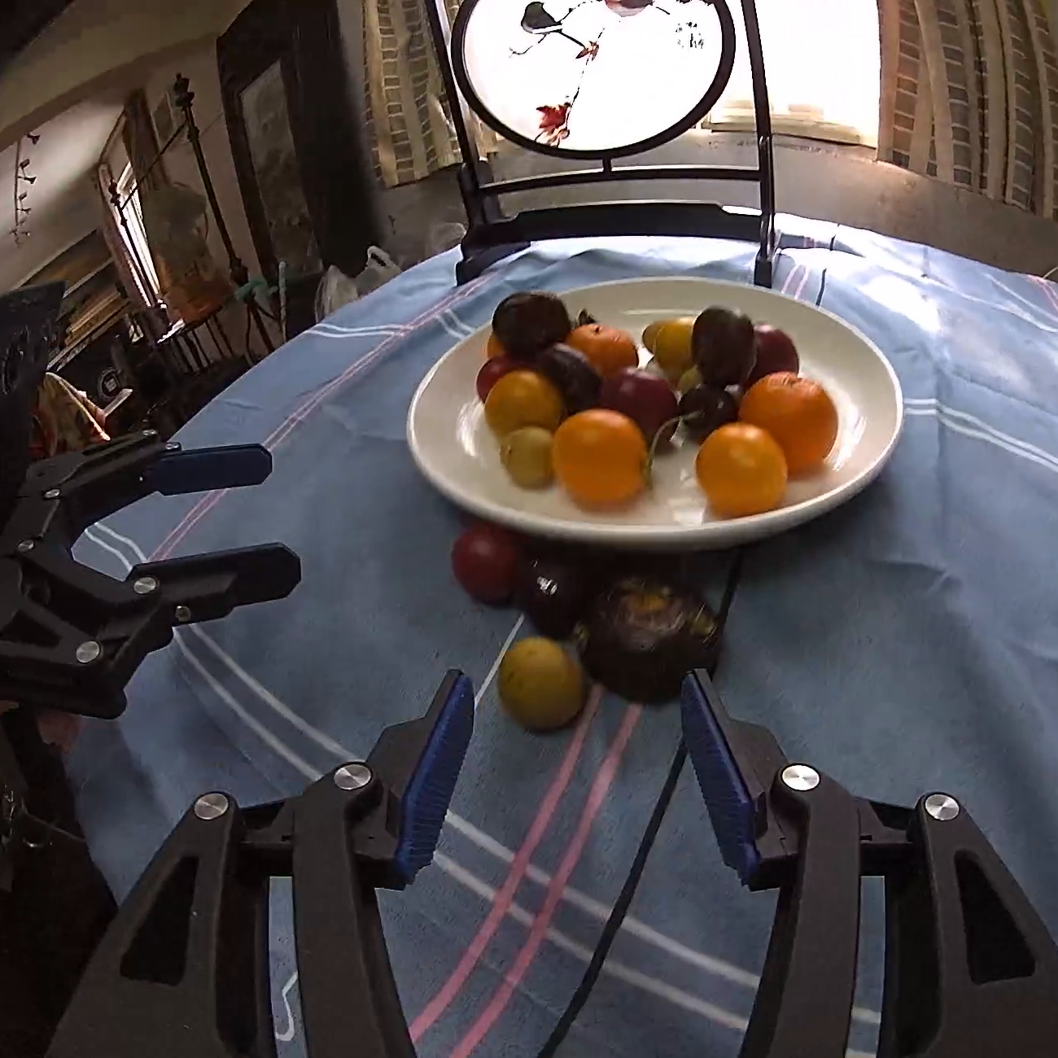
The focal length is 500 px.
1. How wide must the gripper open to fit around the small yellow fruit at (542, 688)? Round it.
3 centimetres
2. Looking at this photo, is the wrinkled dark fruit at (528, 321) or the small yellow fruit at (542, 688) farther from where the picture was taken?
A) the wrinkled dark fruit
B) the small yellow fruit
A
